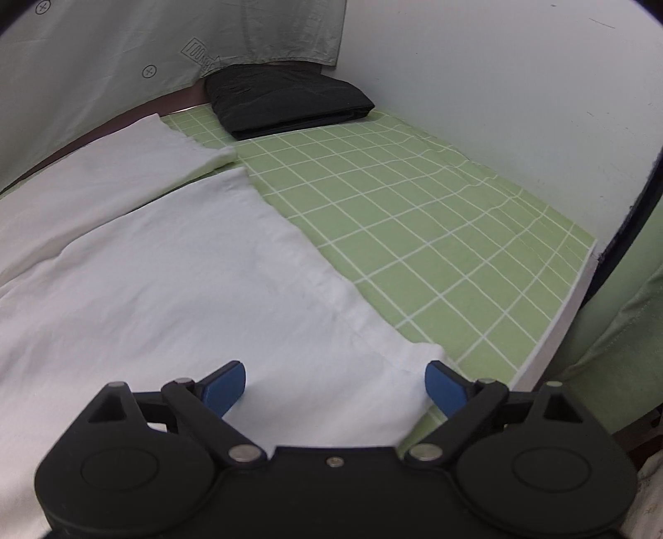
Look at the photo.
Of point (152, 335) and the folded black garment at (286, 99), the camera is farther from the folded black garment at (286, 99).
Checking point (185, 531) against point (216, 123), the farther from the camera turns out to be point (216, 123).
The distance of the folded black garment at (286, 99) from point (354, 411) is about 47.5 centimeters.
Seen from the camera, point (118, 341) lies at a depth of 16.6 centimeters.
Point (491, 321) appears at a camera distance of 22.0 centimeters.
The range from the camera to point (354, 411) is 15.8 centimeters.
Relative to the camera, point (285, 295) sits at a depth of 20.8 centimeters.
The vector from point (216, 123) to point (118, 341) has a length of 41.7 centimeters.
